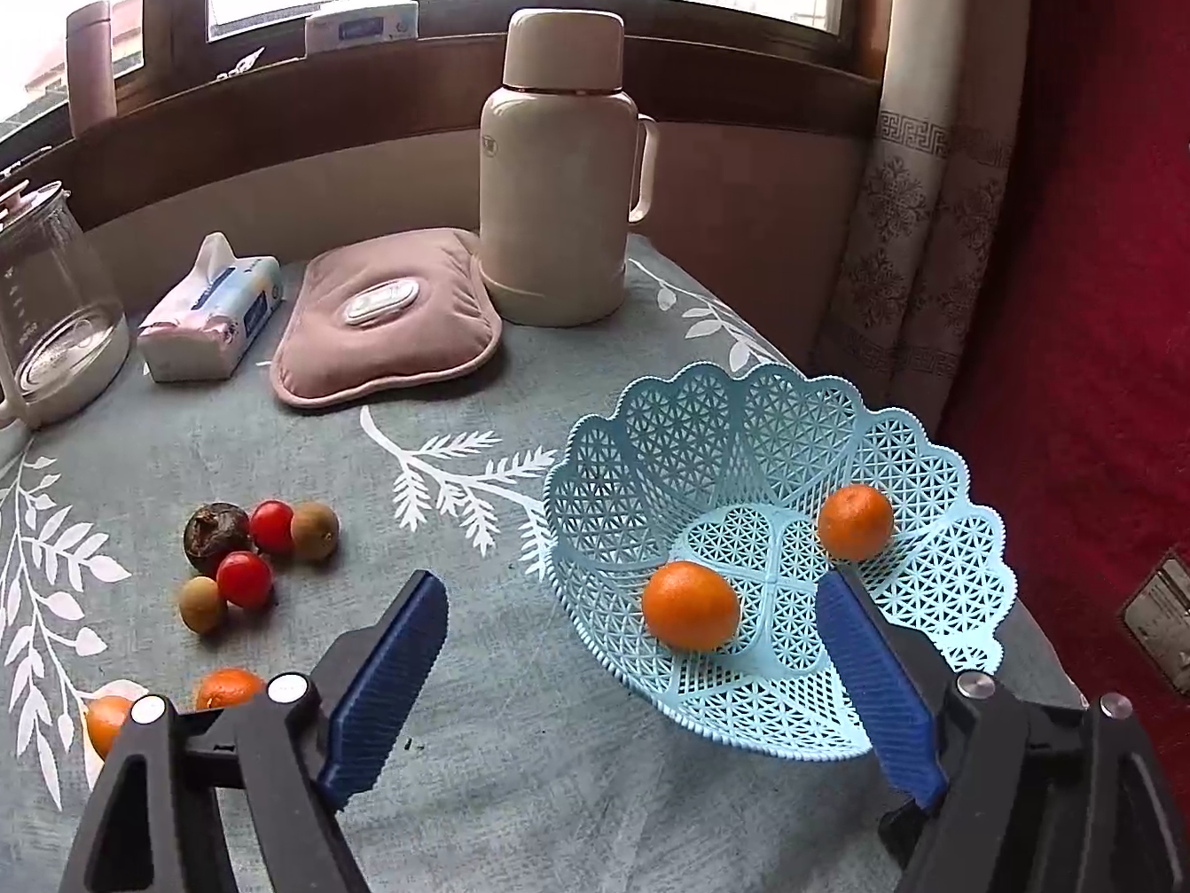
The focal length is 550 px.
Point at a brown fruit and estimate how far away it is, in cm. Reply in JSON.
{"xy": [314, 520], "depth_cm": 23.7}
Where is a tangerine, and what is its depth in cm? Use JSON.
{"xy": [688, 604], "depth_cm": 21.0}
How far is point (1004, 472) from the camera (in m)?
0.88
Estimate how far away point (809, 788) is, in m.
0.17
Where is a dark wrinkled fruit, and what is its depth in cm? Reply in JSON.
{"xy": [215, 528], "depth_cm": 22.1}
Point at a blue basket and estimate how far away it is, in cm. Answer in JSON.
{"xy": [713, 468], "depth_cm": 30.2}
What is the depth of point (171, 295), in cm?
33.6
